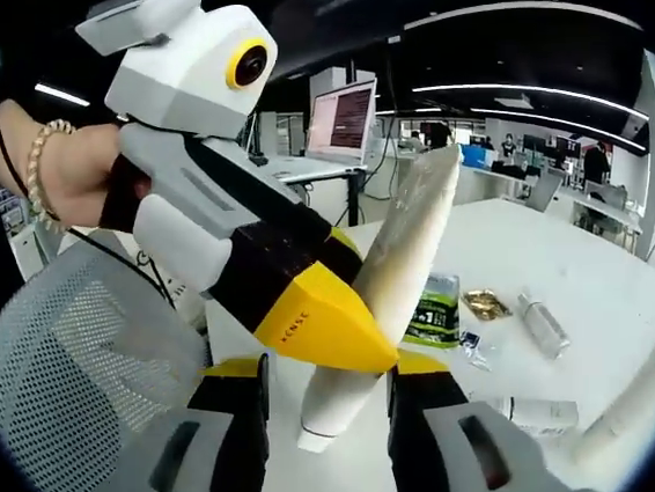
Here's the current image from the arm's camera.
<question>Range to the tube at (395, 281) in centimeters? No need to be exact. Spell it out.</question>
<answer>eight centimetres</answer>
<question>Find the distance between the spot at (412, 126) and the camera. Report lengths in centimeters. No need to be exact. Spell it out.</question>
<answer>four hundred sixty-seven centimetres</answer>
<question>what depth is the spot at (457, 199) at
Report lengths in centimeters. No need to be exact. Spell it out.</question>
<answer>two hundred thirty-nine centimetres</answer>
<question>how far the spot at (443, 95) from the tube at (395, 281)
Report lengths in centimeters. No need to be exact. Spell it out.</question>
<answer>five hundred eighty-eight centimetres</answer>
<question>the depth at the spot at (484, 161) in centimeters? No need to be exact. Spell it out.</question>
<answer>two hundred twenty-four centimetres</answer>
